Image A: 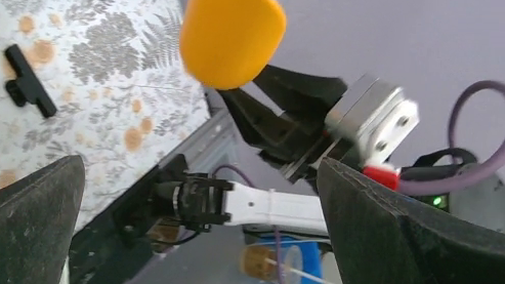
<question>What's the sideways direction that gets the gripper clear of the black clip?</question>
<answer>Right.</answer>
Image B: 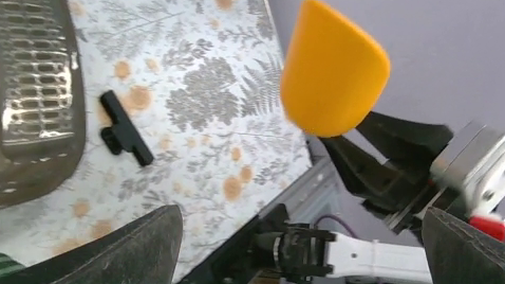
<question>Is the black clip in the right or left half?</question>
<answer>Left.</answer>
